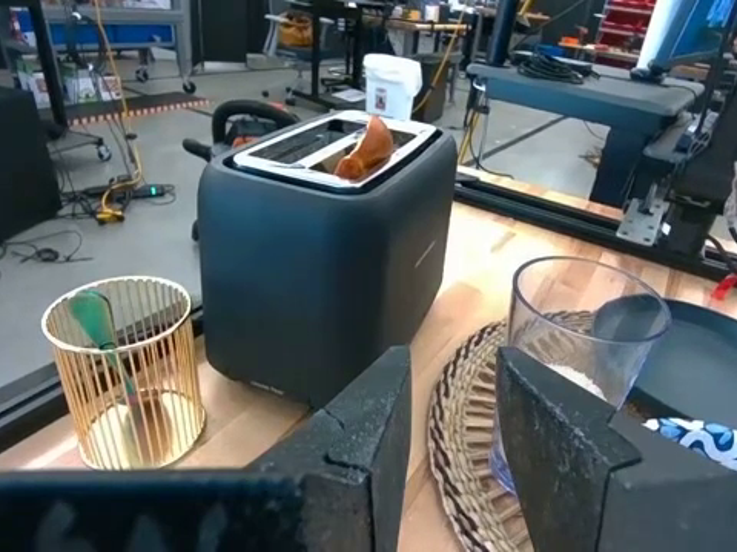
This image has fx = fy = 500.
[request] Am I right that the point at column 648, row 247 is closer to the camera than the point at column 97, row 391, or not? True or false?
[reply] false
[request] Am I right that the point at column 338, row 278 is closer to the camera than the point at column 17, row 220, or not? True or false?
[reply] true
[request] Am I right that the point at column 292, row 259 is closer to the camera than the point at column 456, row 97, or not? True or false?
[reply] true
[request] The point at column 97, row 391 to the point at column 456, row 97, how far, in cm? Digits only.
[reply] 482.9
[request] Guess how far the point at column 99, row 66 is from the lens. (Unit: cm) Digits only.
[reply] 377.7
[request] what is distance between the point at column 338, row 278 and the point at column 648, row 247
(Unit: cm) Digits only.
[reply] 53.9
